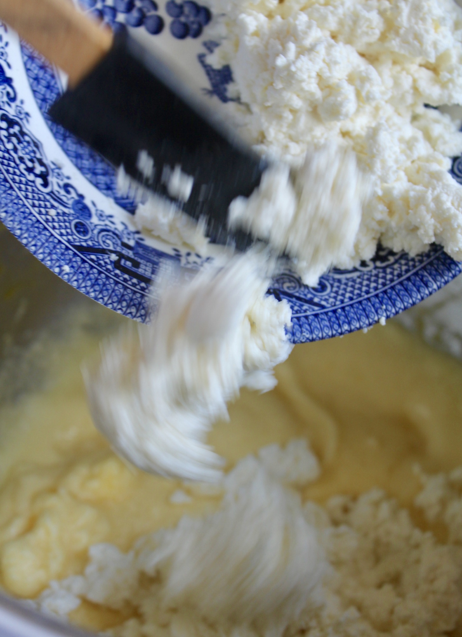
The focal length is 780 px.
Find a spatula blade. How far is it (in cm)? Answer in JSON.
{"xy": [160, 136], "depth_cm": 27.1}
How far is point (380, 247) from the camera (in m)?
0.30
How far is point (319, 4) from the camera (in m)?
0.29
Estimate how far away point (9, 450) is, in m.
0.36
